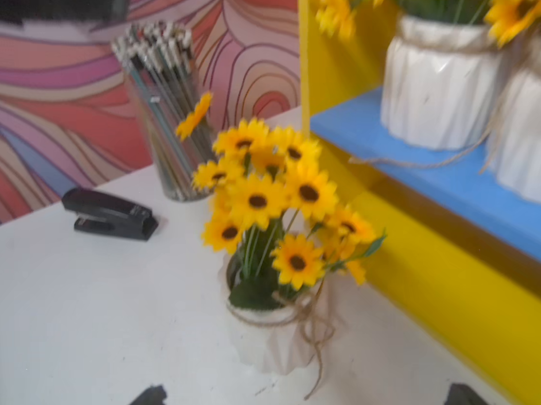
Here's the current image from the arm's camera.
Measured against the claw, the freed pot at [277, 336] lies left.
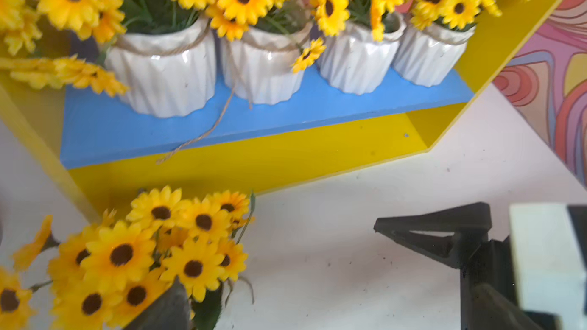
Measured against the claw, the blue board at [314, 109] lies left.
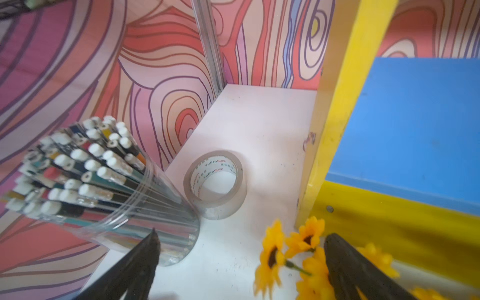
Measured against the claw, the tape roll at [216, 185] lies left.
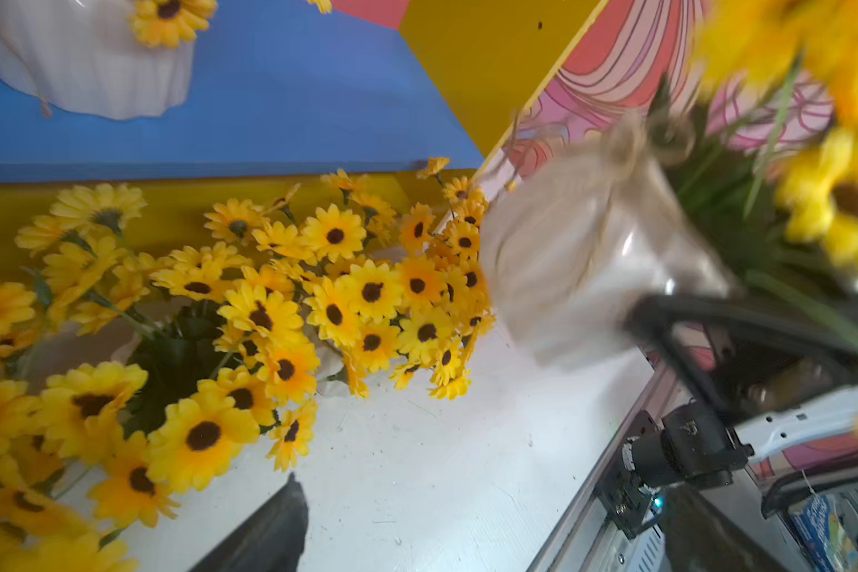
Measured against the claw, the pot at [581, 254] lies right.
